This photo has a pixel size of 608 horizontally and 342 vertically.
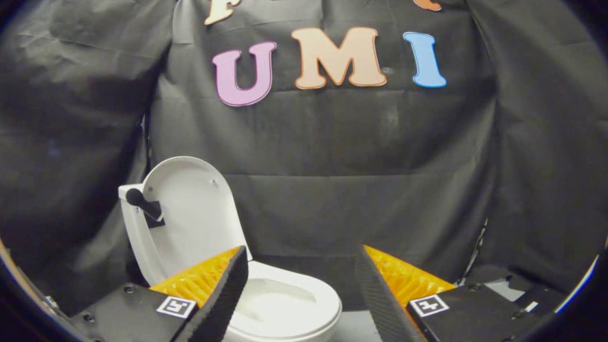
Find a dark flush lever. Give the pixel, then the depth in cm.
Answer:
(143, 201), 41.1 cm

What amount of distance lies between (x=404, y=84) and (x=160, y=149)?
1.095 metres

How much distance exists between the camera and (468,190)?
0.703 metres

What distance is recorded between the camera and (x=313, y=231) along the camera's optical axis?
80.5 cm

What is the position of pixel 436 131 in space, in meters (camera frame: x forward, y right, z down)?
(0.716, 0.494, -0.166)

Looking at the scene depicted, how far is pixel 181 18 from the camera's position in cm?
79.0

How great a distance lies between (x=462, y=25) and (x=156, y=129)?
1.593 m

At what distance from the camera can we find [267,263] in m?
0.836

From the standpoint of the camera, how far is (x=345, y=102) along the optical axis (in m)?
0.753

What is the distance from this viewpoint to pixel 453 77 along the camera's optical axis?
2.199 feet

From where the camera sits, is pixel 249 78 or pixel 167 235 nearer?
pixel 167 235

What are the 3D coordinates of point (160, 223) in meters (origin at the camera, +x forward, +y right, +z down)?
(0.452, -0.348, 0.150)

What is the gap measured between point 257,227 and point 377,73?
810 millimetres

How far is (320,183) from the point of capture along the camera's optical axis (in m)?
0.796

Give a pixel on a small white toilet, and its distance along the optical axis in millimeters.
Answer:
(282,312), 463 millimeters

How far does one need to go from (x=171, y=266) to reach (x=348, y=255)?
2.023ft

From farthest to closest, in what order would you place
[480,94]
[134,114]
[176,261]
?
[134,114] → [480,94] → [176,261]

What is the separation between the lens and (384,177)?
0.763 meters

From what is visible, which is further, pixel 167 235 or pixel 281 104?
pixel 281 104
